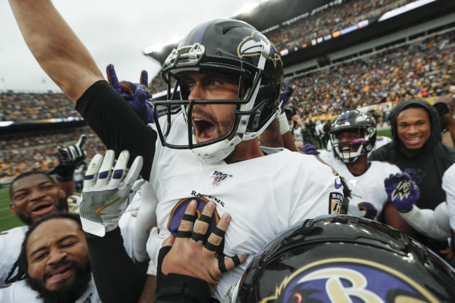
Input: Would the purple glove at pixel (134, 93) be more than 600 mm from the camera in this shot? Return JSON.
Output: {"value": true}
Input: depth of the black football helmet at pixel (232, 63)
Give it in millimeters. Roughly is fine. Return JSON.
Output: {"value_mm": 604}
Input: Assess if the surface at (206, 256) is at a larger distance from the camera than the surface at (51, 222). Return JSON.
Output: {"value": false}
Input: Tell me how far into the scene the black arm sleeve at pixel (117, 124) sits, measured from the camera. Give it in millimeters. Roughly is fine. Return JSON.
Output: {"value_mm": 589}
